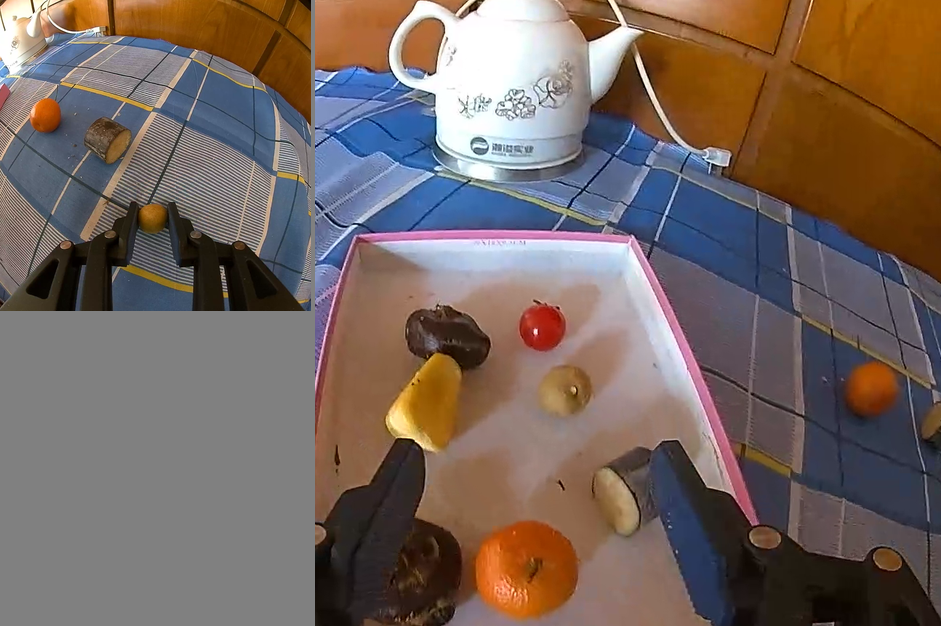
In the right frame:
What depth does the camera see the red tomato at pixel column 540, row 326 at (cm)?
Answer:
Approx. 24 cm.
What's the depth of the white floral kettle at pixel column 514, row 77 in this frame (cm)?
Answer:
Approx. 32 cm.
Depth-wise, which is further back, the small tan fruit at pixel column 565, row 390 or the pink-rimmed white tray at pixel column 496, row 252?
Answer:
The pink-rimmed white tray.
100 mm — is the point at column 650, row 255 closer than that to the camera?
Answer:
No.
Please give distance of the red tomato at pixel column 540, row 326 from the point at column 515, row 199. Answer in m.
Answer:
Approx. 0.16 m.
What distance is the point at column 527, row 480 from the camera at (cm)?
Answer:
Approx. 19 cm.
